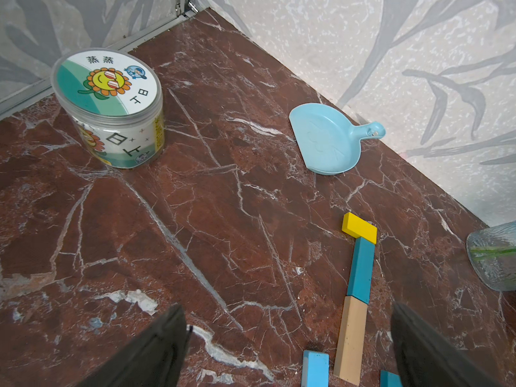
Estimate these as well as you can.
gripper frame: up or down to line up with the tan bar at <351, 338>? down
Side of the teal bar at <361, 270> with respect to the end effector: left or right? right
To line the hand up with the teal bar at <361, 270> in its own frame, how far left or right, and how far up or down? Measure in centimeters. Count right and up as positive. (11.3, -16.1)
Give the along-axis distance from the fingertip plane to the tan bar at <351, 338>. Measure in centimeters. 10.9
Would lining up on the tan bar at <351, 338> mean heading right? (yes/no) Yes
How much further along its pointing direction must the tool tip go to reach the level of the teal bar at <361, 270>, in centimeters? 18.3
